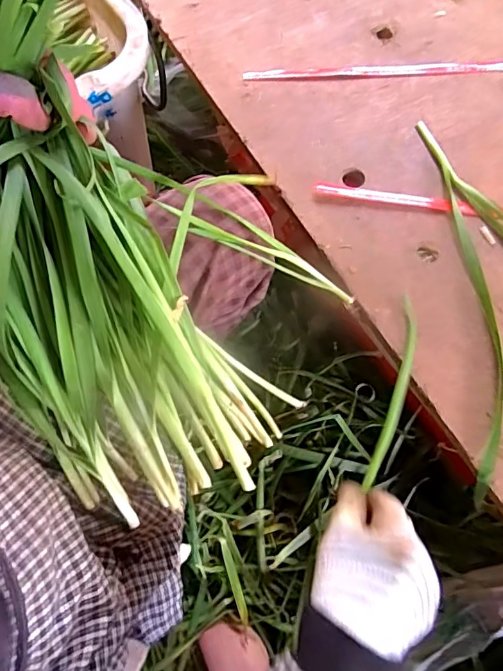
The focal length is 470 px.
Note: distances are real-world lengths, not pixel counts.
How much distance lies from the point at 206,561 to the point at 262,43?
1.971ft

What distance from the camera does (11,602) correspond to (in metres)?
0.274

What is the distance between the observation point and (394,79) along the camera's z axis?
0.481m

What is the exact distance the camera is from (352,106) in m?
0.469

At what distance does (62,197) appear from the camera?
284mm

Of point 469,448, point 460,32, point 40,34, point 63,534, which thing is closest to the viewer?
point 40,34

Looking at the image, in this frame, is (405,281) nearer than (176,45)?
Yes

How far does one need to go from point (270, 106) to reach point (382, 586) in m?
0.418

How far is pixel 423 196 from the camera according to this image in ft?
1.463

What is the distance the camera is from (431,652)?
0.528 metres

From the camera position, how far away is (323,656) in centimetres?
30.4

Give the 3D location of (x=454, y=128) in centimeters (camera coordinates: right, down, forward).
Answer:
(20.1, -20.8, 47.0)

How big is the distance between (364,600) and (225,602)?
0.338 metres

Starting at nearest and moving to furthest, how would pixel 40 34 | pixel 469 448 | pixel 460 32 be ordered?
pixel 40 34
pixel 469 448
pixel 460 32

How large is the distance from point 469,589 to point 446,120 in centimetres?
49.7

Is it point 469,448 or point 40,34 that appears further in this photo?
point 469,448

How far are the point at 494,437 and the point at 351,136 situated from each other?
297 millimetres

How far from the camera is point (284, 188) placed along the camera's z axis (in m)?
0.442

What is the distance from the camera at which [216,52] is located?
47.8 centimetres

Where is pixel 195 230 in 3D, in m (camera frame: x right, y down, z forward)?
(-0.042, -0.078, 0.339)

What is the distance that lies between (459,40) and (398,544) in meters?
0.495

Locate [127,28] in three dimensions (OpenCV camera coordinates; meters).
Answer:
(-0.140, -0.348, 0.495)

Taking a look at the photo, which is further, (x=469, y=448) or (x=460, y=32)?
(x=460, y=32)
